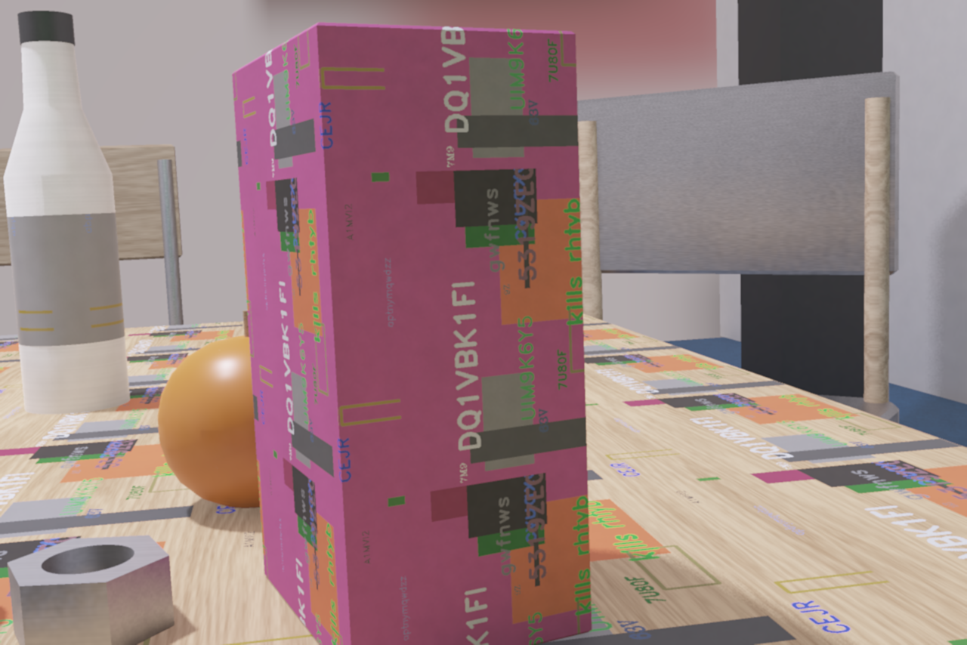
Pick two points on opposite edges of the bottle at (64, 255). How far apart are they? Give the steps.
Physical size: about 23.1 cm
Endpoints: (43, 11), (78, 413)
Apparent size = sqrt((78 - 43)^2 + (413 - 11)^2) = 404 px
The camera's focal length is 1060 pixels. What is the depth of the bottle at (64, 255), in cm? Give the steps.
Distance = focal length * physical size / apparent size = 1060 * 23.1 / 404 = 60.6 cm
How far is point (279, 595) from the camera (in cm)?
31.5
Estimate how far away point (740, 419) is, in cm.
53.0
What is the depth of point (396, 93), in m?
0.243
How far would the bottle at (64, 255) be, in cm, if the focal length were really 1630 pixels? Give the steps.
Distance = focal length * physical size / apparent size = 1630 * 23.1 / 404 = 93.2 cm
